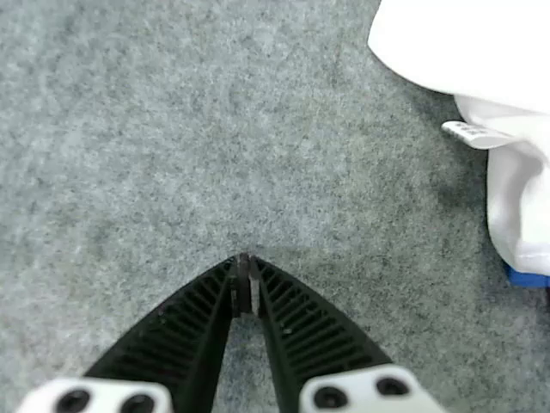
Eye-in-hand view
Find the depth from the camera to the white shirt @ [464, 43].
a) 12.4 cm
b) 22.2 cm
a
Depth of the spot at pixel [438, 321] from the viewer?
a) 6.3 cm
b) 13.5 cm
b
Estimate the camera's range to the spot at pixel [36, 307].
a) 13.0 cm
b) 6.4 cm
a
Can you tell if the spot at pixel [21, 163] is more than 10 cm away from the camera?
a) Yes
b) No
a
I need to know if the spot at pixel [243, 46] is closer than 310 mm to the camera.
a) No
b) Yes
b
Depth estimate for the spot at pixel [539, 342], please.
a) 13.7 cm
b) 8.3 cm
a
